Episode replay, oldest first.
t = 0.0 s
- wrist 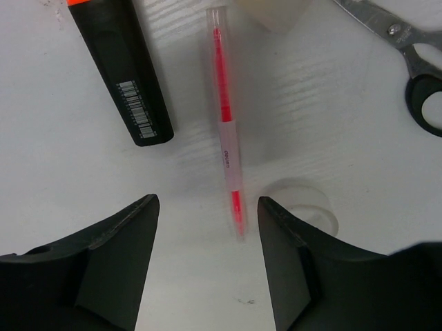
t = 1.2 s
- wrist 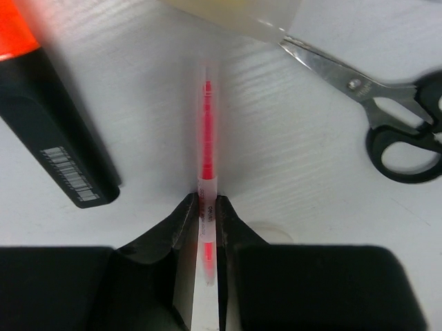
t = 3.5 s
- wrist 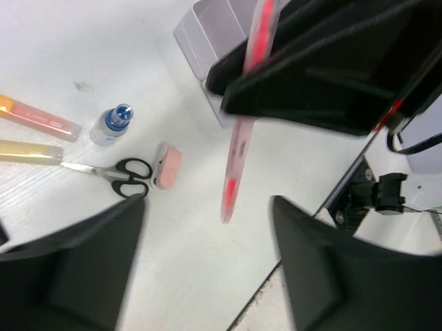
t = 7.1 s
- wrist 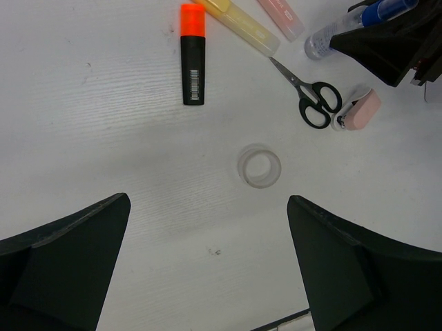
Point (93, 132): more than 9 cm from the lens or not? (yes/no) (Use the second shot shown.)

yes

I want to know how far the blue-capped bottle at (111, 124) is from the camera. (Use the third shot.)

Roughly 28 cm.

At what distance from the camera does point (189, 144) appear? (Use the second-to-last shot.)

The camera is 44 cm from point (189, 144).

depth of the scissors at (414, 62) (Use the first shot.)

That's 13 cm.

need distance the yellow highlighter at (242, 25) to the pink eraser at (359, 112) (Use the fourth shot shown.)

Somewhere around 17 cm.

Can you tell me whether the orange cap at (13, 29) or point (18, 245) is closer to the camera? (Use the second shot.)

The closer one is the orange cap at (13, 29).

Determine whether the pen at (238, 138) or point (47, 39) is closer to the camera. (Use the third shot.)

The pen at (238, 138) is closer.

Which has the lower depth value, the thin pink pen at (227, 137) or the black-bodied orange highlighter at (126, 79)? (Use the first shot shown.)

Should be the black-bodied orange highlighter.

